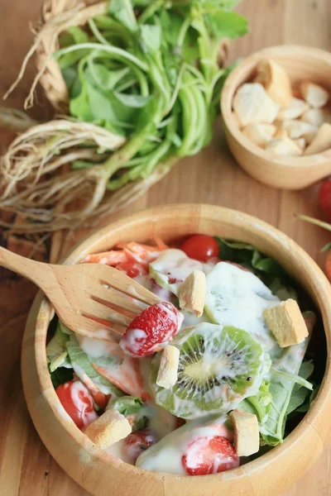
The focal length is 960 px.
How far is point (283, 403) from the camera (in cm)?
42.9
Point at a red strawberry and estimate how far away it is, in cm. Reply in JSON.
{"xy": [151, 329], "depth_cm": 41.6}
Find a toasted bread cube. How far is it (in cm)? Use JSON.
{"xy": [275, 82], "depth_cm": 52.3}
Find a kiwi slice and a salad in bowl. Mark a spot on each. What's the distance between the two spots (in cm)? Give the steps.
Kiwi slice: at (212, 371), depth ≈ 42.5 cm
Salad in bowl: at (193, 358), depth ≈ 42.5 cm
Offset in the image plane ≈ 1.0 cm
Depth offset = 42.5 − 42.5 = 0.0 cm
Total distance = √(offset in the image plane² + depth offset²) = √(1.0² + 0.0²) = 1.0 cm
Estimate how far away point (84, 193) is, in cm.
53.8
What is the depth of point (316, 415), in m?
0.41
